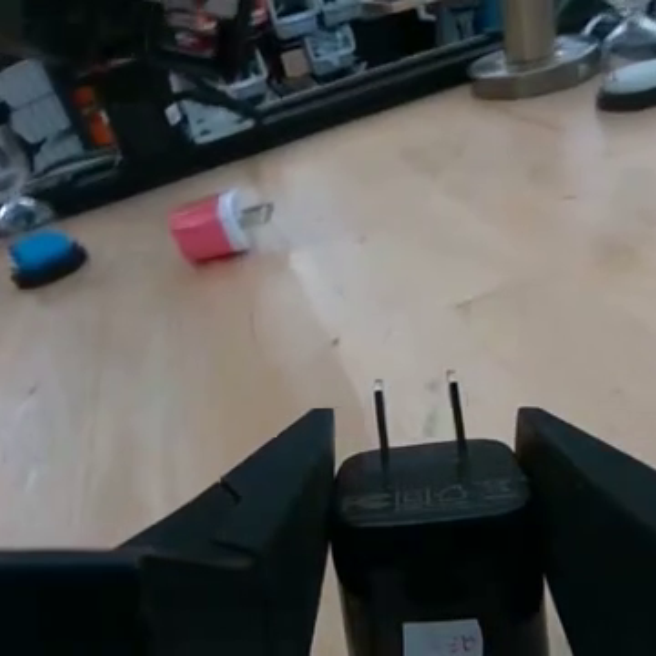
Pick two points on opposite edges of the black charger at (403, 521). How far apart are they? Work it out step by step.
Real size ≈ 2.9 cm
Edges: (332, 525), (532, 514)
Size in pixels = sqrt((532 - 332)^2 + (525 - 514)^2) = 200 px
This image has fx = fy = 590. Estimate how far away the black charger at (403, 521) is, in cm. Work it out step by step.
Distance from the camera = focal length * real size / size in pixels = 590 * 2.9 / 200 = 8.6 cm
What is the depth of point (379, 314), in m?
0.237
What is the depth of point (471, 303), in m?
0.227
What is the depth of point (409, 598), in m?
0.085
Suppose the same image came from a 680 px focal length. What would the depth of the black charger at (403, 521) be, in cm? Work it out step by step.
Distance from the camera = focal length * real size / size in pixels = 680 * 2.9 / 200 = 9.9 cm
